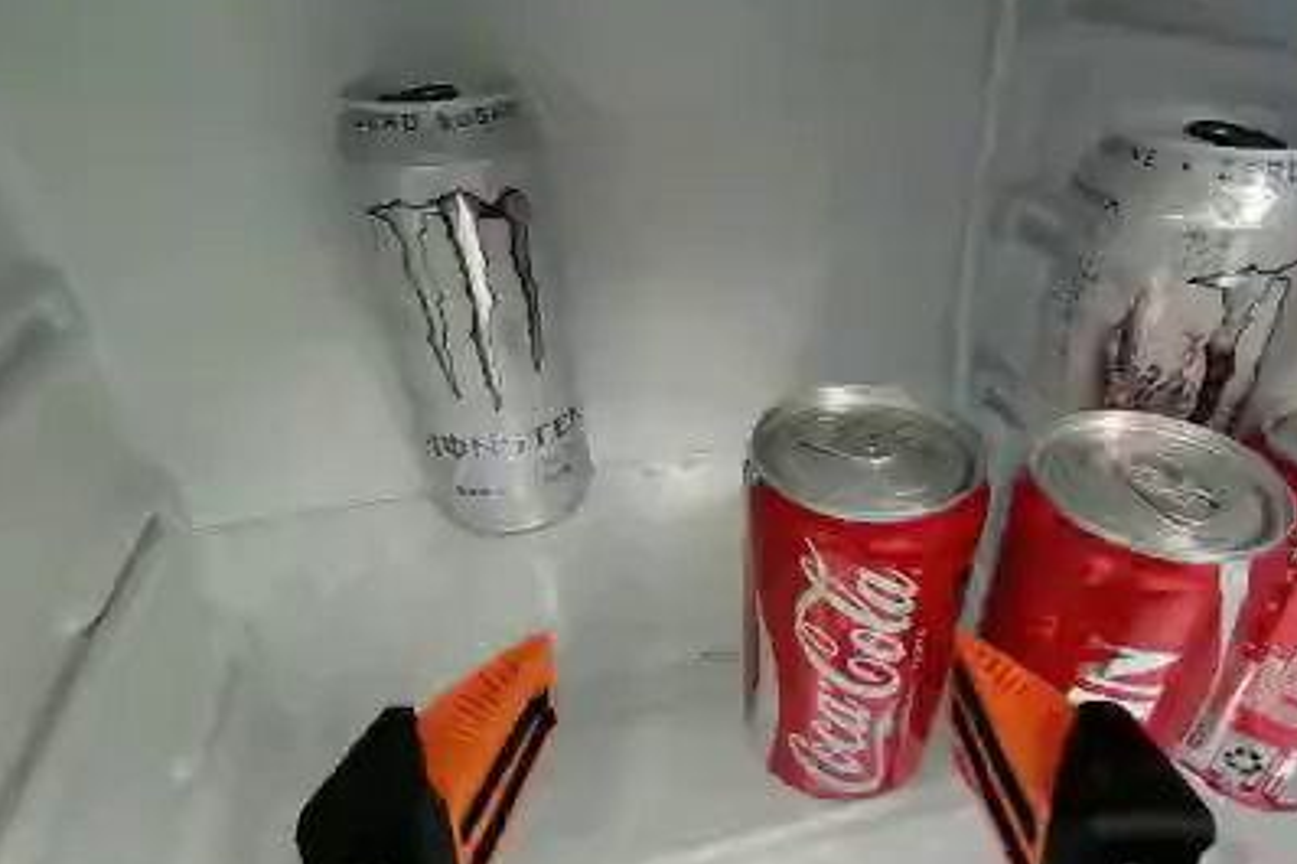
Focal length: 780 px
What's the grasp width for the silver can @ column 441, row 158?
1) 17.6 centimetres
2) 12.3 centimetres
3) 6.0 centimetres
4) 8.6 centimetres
3
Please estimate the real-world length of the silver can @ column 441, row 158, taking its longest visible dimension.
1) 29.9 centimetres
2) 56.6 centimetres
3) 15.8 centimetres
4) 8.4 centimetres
3
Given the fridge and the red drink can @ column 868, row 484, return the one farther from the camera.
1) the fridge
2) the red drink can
1
